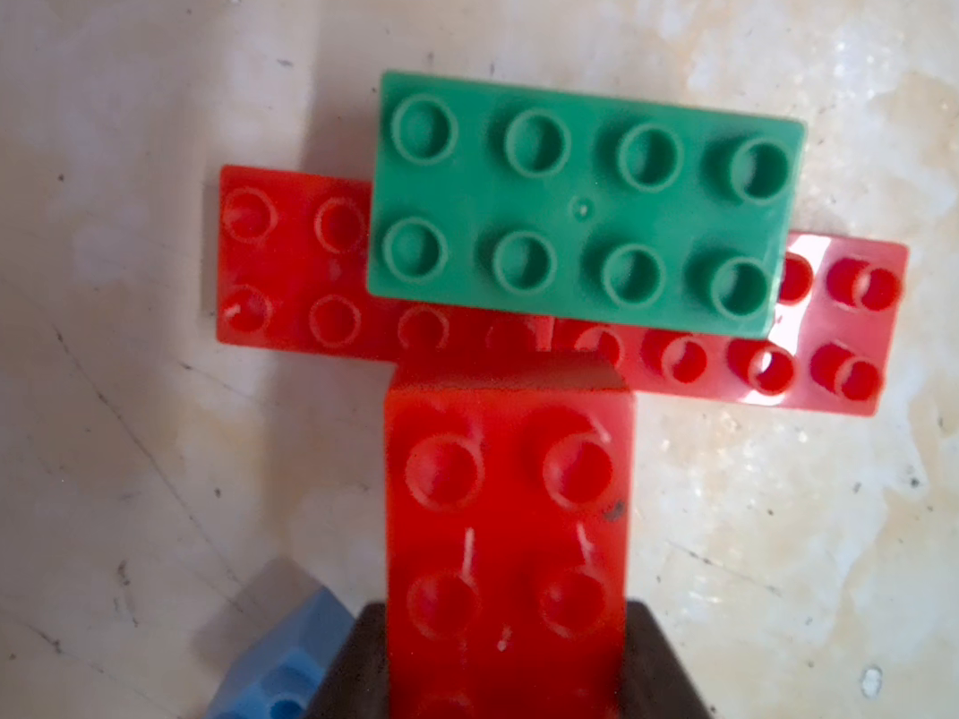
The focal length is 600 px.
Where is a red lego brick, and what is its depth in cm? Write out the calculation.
Location: (507, 441)
Edges: (389, 596), (623, 596)
Apparent size = 623 - 389 = 234 px
Real size ≈ 2.9 cm
Depth = focal length * real size / apparent size = 600 * 2.9 / 234 = 7.4 cm
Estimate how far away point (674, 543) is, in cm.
14.0
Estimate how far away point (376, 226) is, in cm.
8.8
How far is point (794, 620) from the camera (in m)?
0.144
